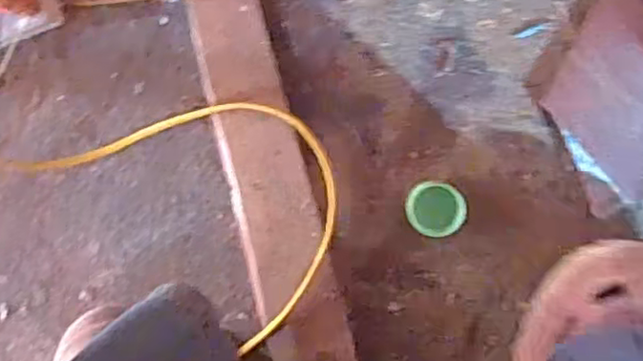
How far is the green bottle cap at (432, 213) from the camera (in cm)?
52.3
